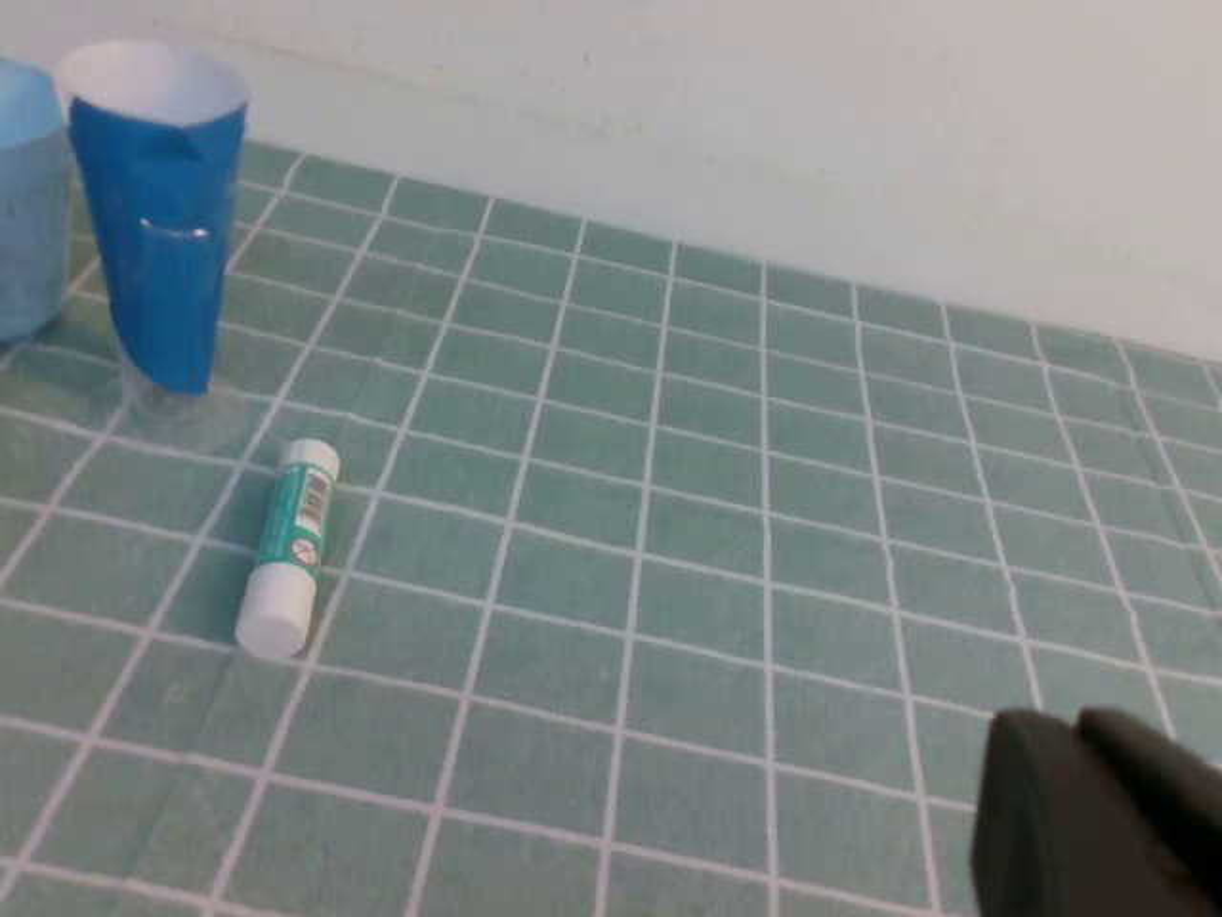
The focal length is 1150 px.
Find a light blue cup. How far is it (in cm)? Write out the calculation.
Position in the image: (35, 157)
Endpoints: (35, 67), (35, 329)
Span in the image = 329 − 67 = 262 px
Actual span ≈ 9.3 cm
Distance = focal length × actual span / span in the image = 1150 × 9.3 / 262 = 40.8 cm
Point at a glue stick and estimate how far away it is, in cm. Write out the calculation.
Position in the image: (277, 602)
Endpoints: (259, 541), (320, 556)
Span in the image = √((320 − 259)² + (556 − 541)²) = 63 px
Actual span ≈ 1.9 cm
Distance = focal length × actual span / span in the image = 1150 × 1.9 / 63 = 34.7 cm
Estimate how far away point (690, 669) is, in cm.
38.6
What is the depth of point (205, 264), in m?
0.374
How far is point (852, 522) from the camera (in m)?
0.464
